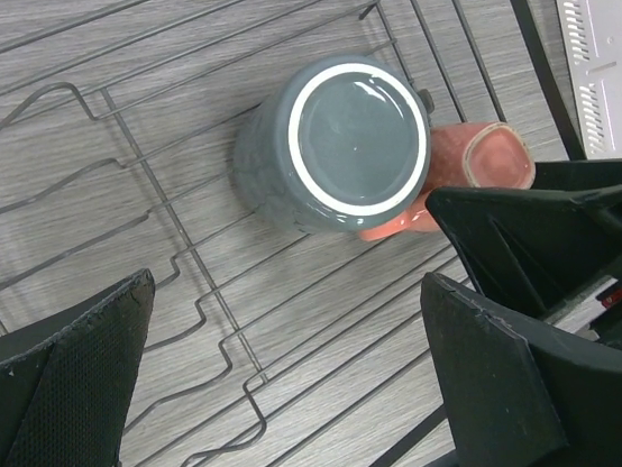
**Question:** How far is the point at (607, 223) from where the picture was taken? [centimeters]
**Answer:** 14.3

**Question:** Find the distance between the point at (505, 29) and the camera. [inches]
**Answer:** 14.5

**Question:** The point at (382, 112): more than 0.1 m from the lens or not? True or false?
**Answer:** true

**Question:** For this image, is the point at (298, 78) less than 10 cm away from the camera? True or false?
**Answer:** false

